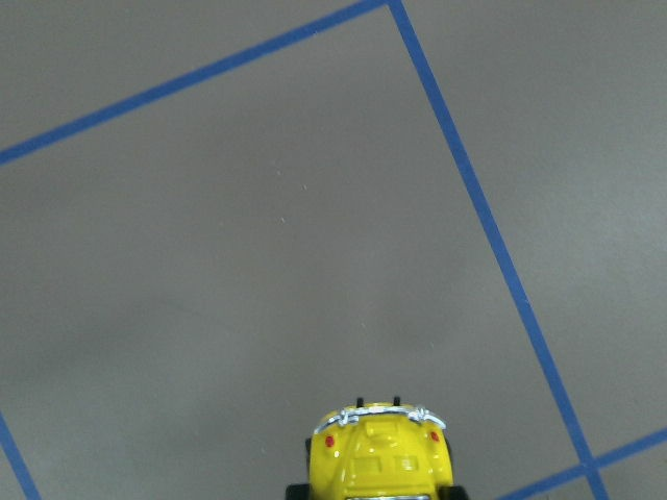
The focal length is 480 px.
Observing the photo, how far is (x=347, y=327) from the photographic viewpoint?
0.35 metres

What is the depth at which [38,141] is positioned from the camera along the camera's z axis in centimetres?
34.8

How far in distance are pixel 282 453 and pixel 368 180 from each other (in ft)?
0.70

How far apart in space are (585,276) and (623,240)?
39mm

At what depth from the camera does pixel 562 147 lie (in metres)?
0.35

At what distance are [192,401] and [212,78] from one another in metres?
0.24

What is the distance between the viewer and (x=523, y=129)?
35.3 centimetres

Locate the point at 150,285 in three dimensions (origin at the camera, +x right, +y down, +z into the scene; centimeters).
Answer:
(-13.4, 2.8, 35.3)

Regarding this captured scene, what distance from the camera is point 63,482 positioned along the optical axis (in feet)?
1.17

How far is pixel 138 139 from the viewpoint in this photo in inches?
13.82

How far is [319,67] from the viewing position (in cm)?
35.0

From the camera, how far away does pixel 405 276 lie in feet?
1.17

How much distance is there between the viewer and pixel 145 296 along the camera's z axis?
1.160 ft

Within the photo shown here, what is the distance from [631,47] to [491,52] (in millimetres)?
104

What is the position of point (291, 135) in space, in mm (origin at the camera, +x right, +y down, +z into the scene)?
(-31, -82, 352)

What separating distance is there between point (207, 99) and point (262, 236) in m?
0.11

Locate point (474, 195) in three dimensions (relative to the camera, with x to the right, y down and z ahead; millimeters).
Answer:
(103, -39, 353)

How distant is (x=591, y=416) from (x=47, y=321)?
1.345 feet
